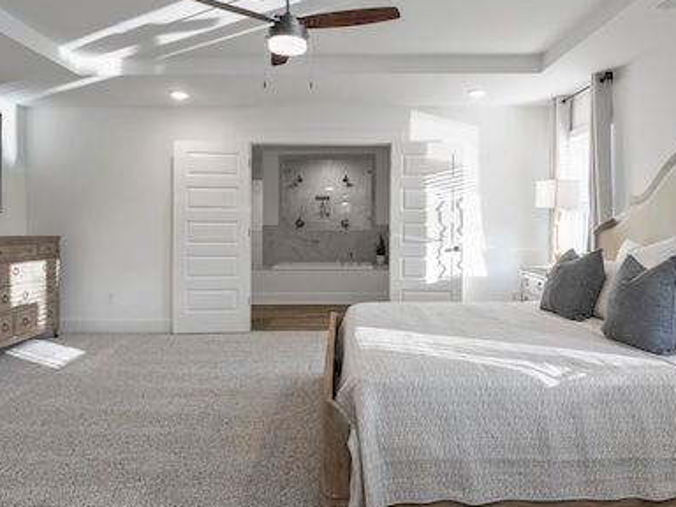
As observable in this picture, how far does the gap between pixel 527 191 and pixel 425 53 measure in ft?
7.08

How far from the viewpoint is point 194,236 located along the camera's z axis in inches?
230

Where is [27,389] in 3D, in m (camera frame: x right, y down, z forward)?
(-2.14, 0.94, 3.78)

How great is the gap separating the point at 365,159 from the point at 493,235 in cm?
338

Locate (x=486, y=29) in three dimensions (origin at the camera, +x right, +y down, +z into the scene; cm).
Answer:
(108, -163, 395)

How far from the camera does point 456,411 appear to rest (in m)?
2.04

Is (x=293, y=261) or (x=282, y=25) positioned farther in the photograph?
(x=293, y=261)

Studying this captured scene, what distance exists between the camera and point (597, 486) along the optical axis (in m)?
2.07

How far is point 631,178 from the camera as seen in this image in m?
4.26

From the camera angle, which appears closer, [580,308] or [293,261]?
[580,308]

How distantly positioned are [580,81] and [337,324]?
3.21m

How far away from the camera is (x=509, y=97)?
17.8ft

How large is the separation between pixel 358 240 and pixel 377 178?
104 cm

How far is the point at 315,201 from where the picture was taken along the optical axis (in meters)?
8.81

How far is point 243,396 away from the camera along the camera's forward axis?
3619mm

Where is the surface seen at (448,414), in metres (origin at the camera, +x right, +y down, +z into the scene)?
(0.41, 0.59, 2.04)

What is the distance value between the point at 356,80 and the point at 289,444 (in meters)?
3.16

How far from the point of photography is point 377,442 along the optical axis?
202cm

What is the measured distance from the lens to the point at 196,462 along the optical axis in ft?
8.64

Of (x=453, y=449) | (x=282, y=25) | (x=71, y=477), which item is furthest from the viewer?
(x=282, y=25)

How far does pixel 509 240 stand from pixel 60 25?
15.1 ft

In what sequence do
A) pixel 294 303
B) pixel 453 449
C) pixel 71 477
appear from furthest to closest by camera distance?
pixel 294 303
pixel 71 477
pixel 453 449

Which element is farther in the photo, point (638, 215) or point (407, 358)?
point (638, 215)
